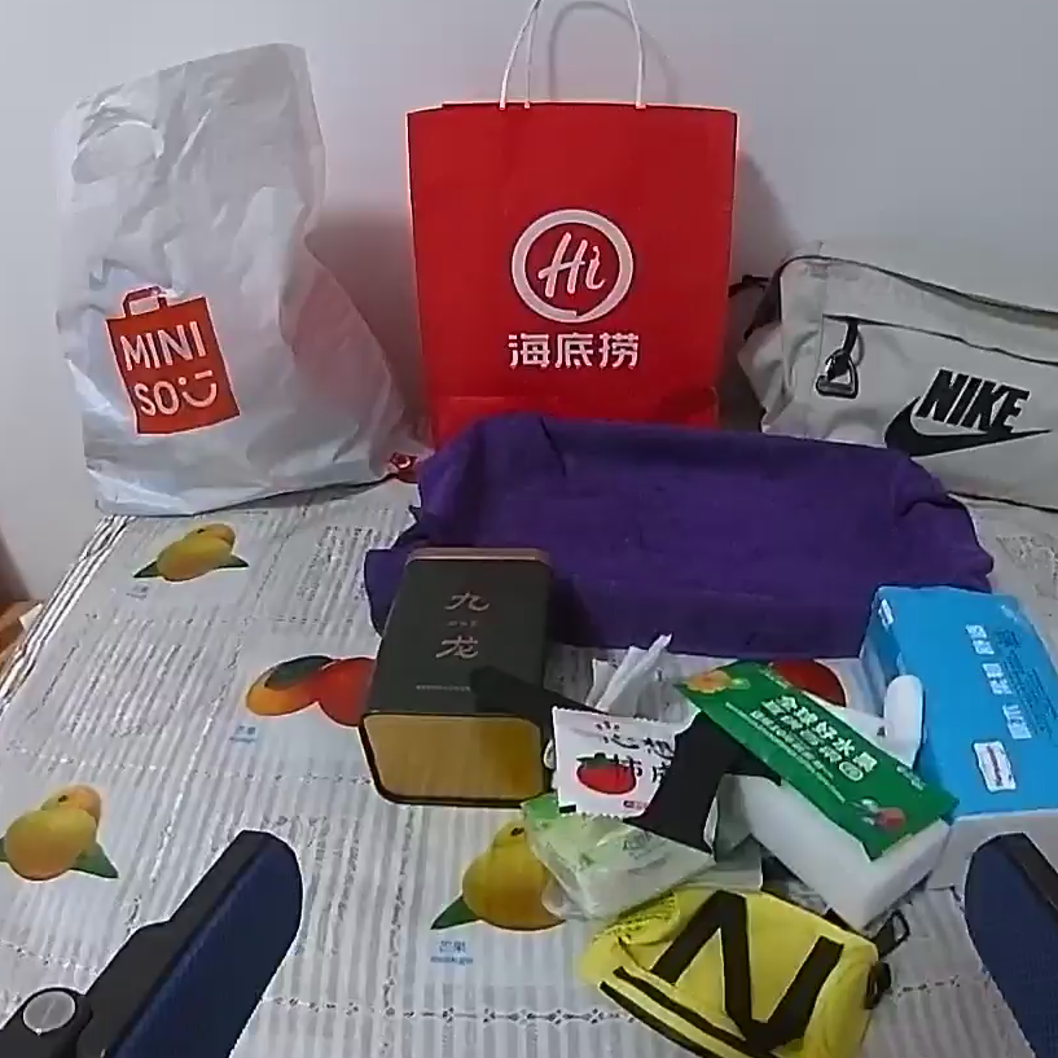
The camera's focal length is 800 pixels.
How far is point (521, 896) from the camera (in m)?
0.319
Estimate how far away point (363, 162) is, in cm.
55.4
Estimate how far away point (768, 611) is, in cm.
43.1
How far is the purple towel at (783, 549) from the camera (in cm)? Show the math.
Actual span ≈ 34.9 cm
Edge pixels: (416, 518), (990, 567)
Apparent span = √((990 − 416)² + (567 − 518)²) = 576 px
Depth = focal length × actual span / apparent span = 800 × 34.9 / 576 = 48.5 cm
